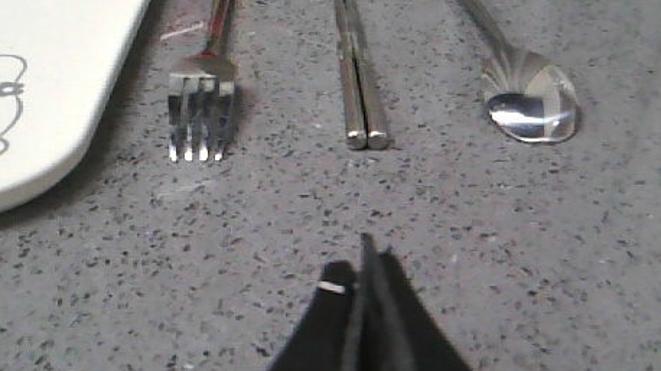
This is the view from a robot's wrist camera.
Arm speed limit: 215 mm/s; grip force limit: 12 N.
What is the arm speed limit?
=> The arm speed limit is 215 mm/s.
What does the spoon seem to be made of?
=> Shiny metal
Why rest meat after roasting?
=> Resting lets the juices settle back into the meat so it stays moist when cut.
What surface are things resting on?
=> A speckled grey countertop
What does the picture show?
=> A fork, a pair of chopsticks and a spoon lie on a speckled grey surface, with part of a white tray-like object at the left and a dark gripper at the bottom.
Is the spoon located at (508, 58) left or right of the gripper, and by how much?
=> right 6.0 cm
